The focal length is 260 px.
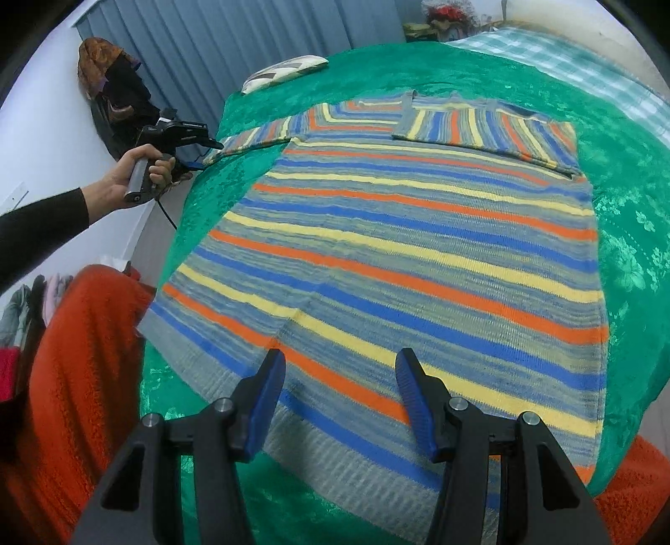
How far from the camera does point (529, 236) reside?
145 millimetres

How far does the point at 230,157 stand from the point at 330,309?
1.278 feet

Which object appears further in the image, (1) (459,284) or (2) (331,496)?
(1) (459,284)

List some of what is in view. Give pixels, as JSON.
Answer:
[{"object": "shiny green bedspread", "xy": [628, 234]}]

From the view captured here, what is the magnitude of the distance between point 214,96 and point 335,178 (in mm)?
2304

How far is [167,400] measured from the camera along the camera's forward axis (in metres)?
0.15

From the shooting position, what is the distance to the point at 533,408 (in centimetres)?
9.2

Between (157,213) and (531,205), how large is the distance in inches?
89.54

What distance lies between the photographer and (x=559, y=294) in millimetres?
115

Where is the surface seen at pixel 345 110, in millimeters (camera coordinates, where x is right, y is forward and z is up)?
(10, 376, 312)

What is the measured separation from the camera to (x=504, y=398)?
0.332ft

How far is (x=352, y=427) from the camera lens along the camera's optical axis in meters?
0.12

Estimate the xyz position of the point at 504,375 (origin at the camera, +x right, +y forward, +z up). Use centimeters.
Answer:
(8.5, 10.8, -4.5)

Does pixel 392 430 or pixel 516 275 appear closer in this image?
pixel 392 430

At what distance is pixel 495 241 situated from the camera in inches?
6.06

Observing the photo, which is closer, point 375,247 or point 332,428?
point 332,428

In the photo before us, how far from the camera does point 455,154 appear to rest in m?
0.23

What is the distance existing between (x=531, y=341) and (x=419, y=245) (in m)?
0.10
